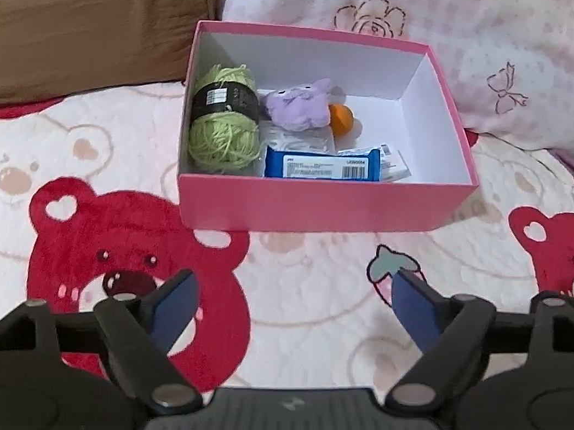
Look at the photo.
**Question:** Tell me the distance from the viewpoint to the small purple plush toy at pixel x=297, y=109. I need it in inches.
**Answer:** about 17.0in

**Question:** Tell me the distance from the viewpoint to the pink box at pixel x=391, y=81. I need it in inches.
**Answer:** about 20.7in

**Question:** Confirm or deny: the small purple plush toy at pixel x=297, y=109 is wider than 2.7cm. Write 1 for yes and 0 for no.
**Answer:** 1

